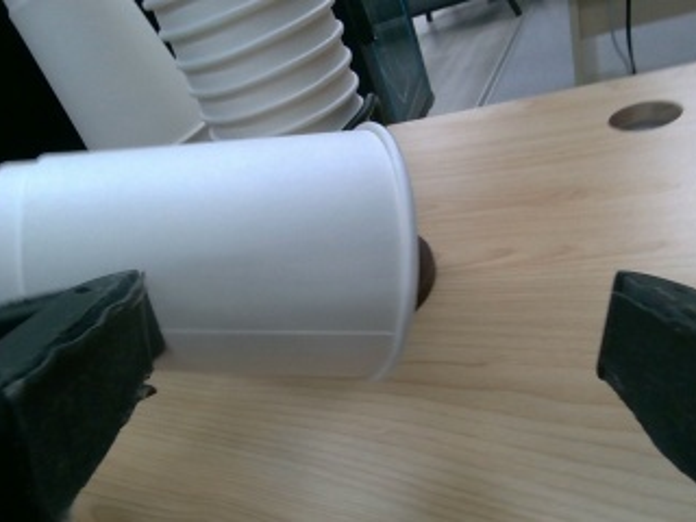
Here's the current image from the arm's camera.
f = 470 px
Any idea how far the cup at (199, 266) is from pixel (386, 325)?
4.9 cm
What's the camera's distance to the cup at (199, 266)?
11.5 cm
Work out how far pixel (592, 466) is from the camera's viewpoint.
19.6 cm
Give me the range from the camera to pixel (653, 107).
39.0 cm
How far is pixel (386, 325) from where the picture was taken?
12.2 cm
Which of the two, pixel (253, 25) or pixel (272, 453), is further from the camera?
pixel (272, 453)
